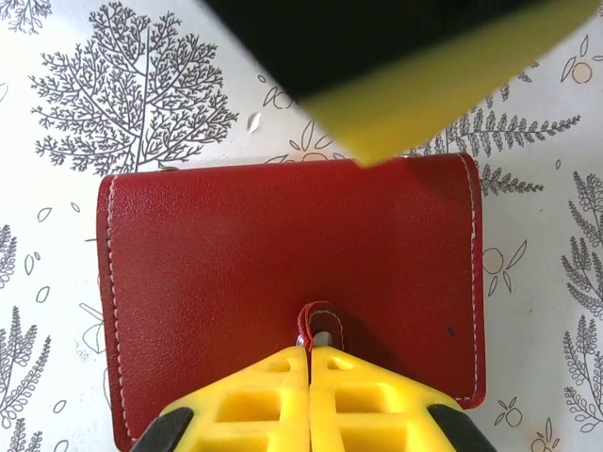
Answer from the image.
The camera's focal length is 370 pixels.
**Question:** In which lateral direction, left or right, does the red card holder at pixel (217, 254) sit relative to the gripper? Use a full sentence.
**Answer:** The lateral correction needed for the red card holder at pixel (217, 254) is to the left.

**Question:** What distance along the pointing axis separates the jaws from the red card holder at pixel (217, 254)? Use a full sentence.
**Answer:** Looking down the gripper's axis, the fingertips are behind the red card holder at pixel (217, 254) by 20 millimeters.

